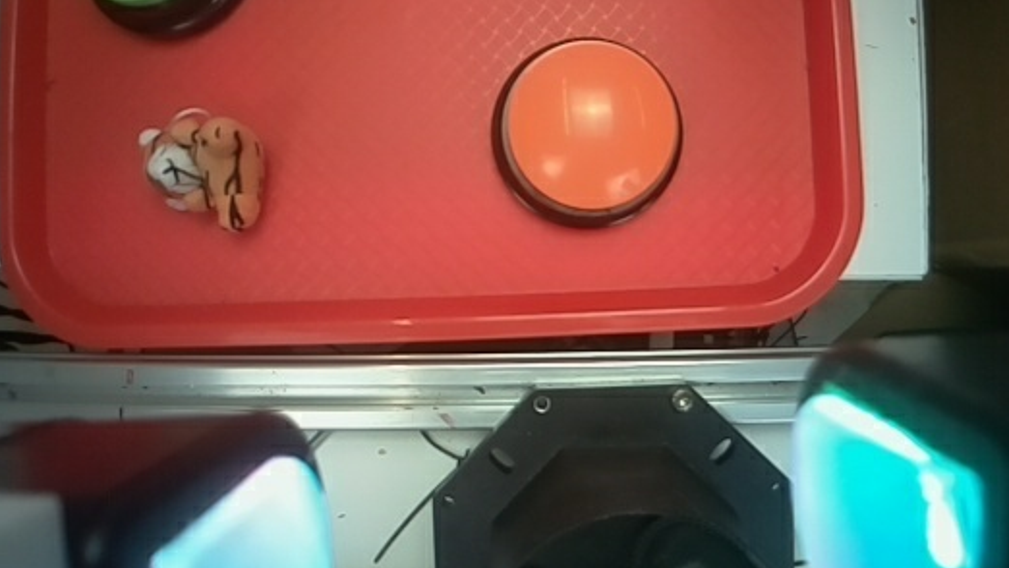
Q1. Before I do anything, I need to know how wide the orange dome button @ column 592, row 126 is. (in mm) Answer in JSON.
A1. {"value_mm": 87}

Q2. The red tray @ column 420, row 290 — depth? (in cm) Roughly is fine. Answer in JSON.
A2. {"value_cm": 32}

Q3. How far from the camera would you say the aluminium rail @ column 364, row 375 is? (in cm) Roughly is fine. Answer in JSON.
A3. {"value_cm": 32}

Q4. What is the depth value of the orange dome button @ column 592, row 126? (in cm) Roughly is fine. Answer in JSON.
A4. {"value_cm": 30}

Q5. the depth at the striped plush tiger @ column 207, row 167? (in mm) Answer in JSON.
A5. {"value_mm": 298}

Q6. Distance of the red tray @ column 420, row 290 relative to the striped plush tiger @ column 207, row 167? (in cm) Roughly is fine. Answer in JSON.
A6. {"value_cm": 12}

